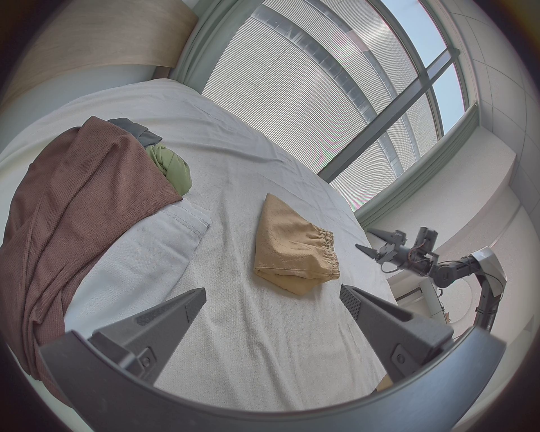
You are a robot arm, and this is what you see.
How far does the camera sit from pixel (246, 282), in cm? 24.9 cm or so.
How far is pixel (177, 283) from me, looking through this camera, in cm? 17.6 cm.
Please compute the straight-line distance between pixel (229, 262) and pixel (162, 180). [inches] I'd say 7.3 in.
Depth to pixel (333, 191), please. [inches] Depth: 53.4 in.
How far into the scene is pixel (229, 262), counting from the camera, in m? Roughly 0.251 m.
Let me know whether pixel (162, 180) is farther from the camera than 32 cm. no
